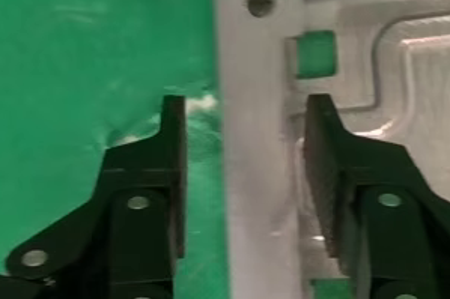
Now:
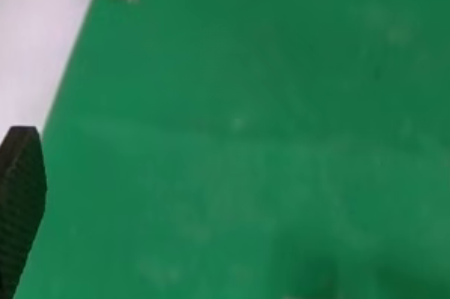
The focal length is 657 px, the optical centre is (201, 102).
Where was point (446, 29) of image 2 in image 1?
out of view
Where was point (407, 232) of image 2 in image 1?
out of view
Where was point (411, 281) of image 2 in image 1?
out of view
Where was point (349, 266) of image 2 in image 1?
out of view
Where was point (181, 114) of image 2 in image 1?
out of view
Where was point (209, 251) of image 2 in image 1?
out of view
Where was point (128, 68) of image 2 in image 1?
out of view
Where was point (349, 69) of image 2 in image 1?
out of view
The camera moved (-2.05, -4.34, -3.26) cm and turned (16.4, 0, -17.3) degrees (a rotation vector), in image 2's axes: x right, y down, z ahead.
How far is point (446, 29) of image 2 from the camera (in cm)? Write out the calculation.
In image 1: out of view, so can't triangulate
Depth ≈ 29.0 cm
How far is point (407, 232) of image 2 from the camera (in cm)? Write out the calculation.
In image 1: out of view, so can't triangulate
Depth ≈ 23.7 cm
